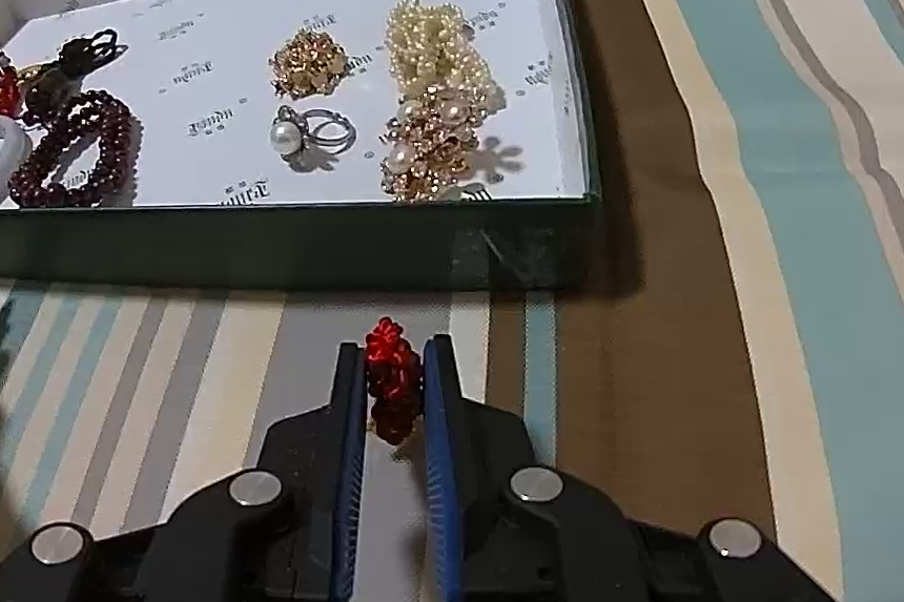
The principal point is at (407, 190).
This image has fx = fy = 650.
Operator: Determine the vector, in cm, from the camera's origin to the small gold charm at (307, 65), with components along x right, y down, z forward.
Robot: -3.3, -5.5, 24.9
